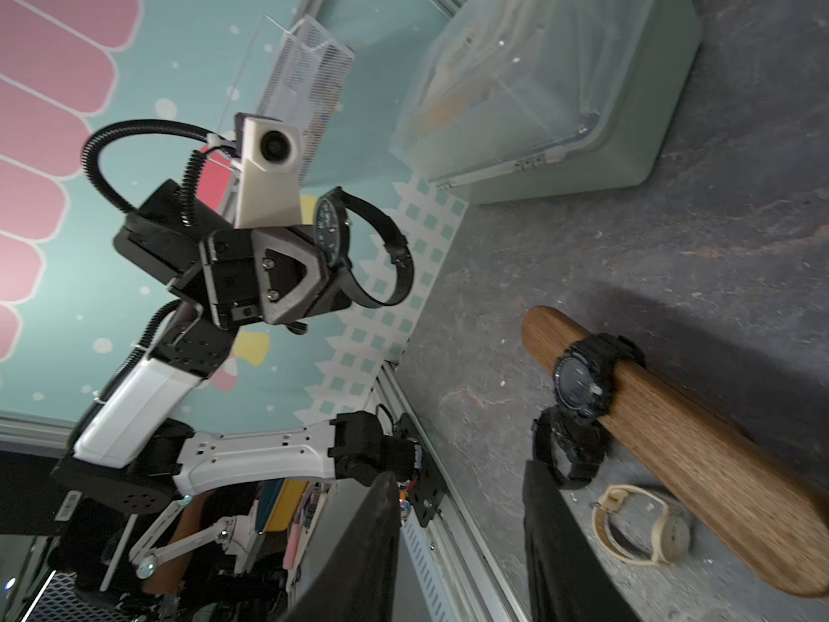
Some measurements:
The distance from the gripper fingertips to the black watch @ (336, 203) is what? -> 0.166 m
